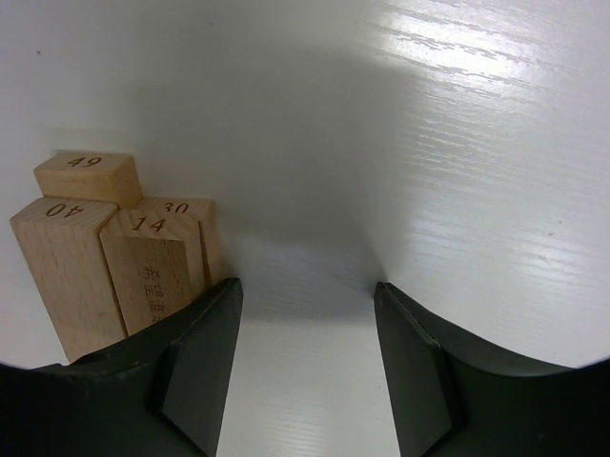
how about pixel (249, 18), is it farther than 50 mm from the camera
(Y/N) Y
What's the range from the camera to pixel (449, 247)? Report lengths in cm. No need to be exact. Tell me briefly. Along the camera's viewing axis, pixel (449, 247) is 14 cm out.
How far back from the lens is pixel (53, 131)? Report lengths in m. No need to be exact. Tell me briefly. Looking through the camera, pixel (53, 131) is about 0.12 m away.
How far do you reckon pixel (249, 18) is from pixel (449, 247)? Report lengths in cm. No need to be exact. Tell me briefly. The 3D distance between pixel (249, 18) and pixel (449, 247) comes to 10 cm.
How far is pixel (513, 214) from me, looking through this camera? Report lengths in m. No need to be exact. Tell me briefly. From the lens, pixel (513, 214) is about 0.13 m away.
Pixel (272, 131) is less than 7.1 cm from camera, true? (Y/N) N
